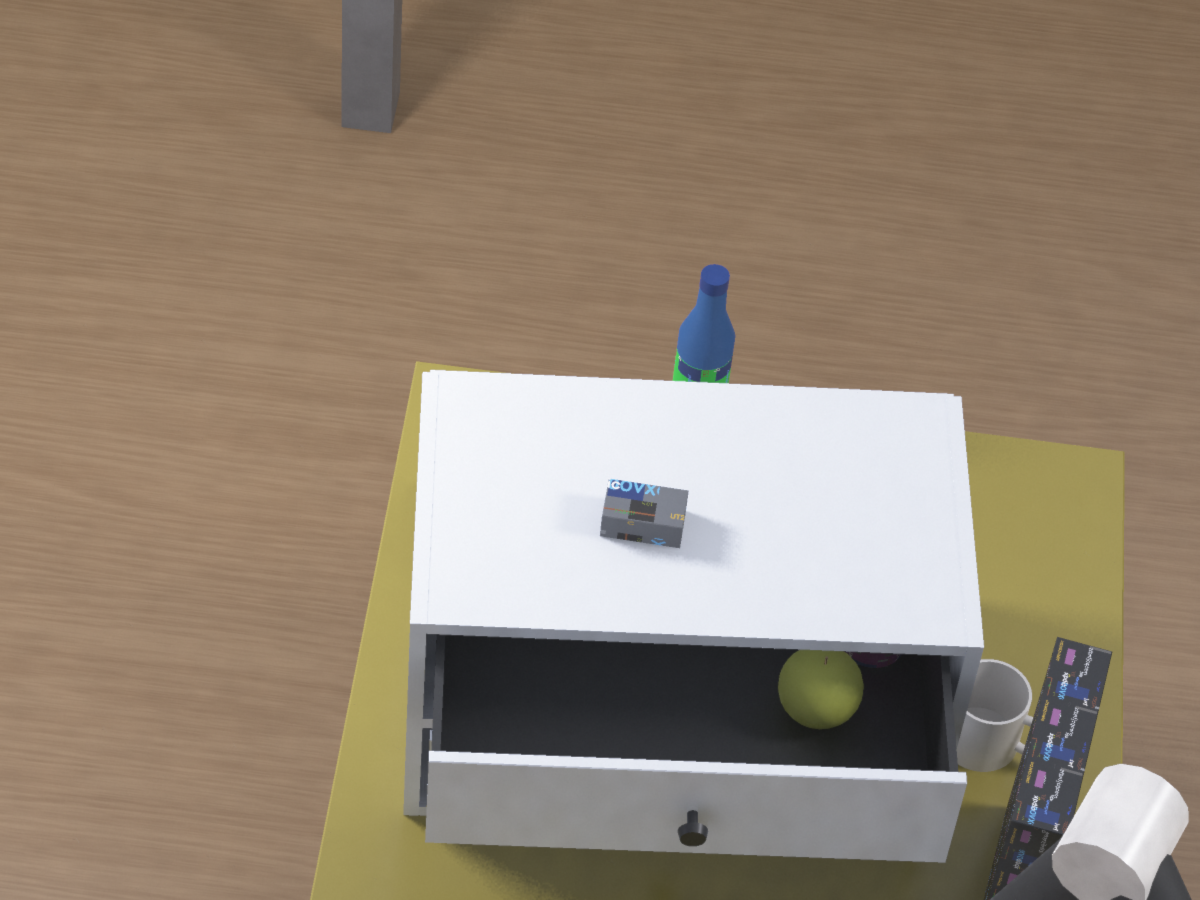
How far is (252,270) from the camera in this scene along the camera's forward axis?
4.456m

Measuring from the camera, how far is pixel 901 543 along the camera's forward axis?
3.015 metres

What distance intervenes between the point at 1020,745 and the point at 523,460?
60.0cm

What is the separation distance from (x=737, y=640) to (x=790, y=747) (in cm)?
15.7

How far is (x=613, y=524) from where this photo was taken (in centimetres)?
298.0

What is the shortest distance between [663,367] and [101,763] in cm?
97.4

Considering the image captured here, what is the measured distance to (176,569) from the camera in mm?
4117

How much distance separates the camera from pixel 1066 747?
2912mm

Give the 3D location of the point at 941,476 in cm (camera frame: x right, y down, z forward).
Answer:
(32.6, 2.5, 307.1)

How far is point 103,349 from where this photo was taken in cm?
434.6

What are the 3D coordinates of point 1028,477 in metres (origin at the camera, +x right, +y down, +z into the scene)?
(0.465, 0.030, 3.490)

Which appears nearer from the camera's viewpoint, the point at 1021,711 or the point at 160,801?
the point at 1021,711

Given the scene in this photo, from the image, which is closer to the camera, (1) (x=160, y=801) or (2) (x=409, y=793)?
(2) (x=409, y=793)

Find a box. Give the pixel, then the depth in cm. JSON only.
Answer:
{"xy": [644, 513], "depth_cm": 297.8}

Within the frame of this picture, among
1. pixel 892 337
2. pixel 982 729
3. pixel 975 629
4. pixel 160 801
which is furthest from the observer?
pixel 892 337

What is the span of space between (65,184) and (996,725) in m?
1.892

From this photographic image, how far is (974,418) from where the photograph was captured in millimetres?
4370

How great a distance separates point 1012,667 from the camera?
10.566 ft
